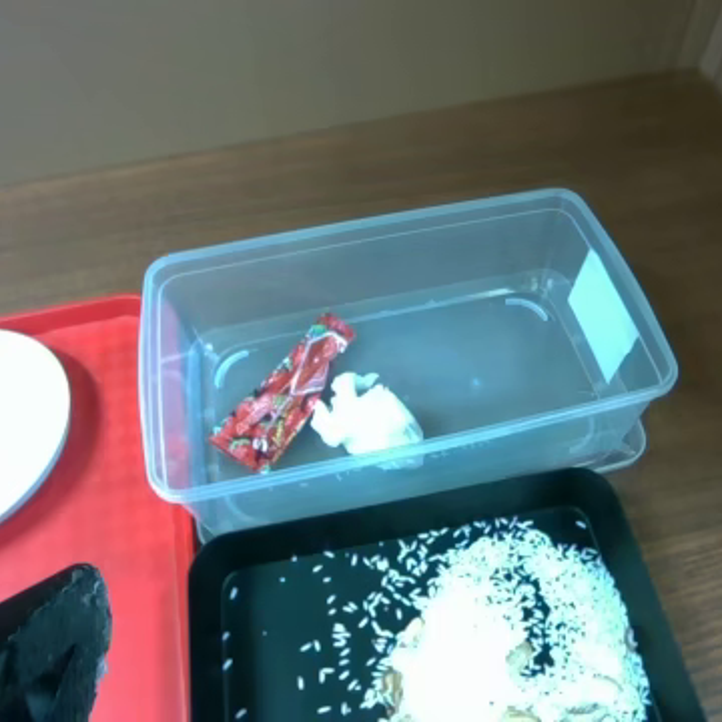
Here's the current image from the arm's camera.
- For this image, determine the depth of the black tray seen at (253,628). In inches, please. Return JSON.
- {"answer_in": 16}
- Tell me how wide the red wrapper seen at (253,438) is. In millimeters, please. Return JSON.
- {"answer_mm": 42}
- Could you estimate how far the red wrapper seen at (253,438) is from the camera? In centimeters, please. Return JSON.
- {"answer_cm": 45}
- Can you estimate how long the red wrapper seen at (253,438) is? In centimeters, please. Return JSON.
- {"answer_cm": 13}
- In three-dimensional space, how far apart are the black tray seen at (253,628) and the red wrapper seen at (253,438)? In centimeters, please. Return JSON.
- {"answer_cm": 12}
